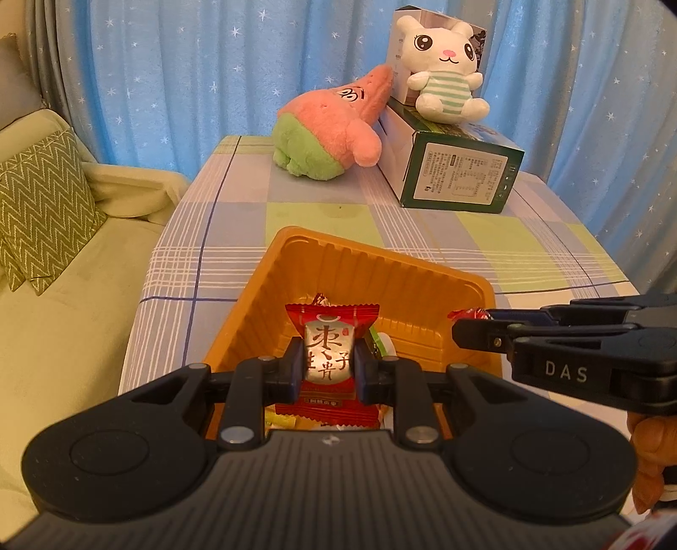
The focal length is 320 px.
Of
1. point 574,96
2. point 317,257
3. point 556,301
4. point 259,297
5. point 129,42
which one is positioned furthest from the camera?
point 129,42

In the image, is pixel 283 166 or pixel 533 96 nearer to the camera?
pixel 283 166

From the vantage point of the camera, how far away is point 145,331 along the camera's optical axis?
271mm

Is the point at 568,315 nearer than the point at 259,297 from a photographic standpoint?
Yes

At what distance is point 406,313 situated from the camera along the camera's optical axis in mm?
311

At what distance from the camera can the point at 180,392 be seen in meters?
0.074

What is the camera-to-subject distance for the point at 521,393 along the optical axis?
0.069m

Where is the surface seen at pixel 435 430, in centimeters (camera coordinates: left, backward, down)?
(-2.3, -6.0, 3.6)

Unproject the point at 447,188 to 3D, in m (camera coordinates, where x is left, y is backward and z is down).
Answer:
(-0.182, -0.456, -0.122)

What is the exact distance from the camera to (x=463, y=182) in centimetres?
45.1

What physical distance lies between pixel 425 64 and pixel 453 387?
454 mm

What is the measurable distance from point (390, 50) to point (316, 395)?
22.34 inches

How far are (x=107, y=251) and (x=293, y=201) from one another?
0.703 metres

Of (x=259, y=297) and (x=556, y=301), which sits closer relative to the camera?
(x=259, y=297)

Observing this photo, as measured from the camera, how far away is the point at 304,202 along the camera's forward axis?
0.451 metres

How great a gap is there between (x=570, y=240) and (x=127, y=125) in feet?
4.333

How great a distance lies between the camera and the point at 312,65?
69.0 cm

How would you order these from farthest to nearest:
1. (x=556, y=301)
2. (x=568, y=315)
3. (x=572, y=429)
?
(x=556, y=301)
(x=568, y=315)
(x=572, y=429)

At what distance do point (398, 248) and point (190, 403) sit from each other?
35.4cm

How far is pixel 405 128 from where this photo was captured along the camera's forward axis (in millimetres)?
429

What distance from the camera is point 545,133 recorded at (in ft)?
2.049

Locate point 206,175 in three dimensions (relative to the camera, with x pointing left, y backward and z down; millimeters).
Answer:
(205, -483, -152)

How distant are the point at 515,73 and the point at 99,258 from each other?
4.200ft
